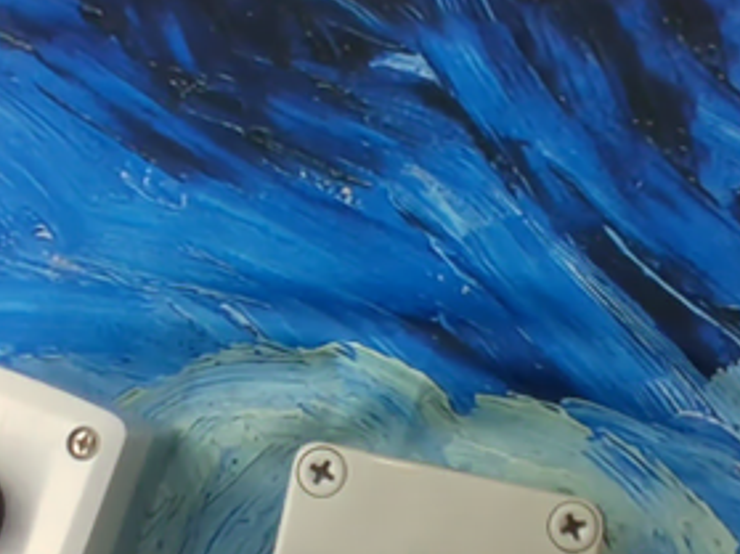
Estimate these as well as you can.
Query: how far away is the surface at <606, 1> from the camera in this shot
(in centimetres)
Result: The camera is 38.5 cm from the surface at <606, 1>.
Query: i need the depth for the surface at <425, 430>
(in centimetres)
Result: Close to 36.4 cm.
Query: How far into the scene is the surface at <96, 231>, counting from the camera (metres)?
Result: I'd say 0.374 m.
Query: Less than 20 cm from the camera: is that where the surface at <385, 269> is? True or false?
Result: false
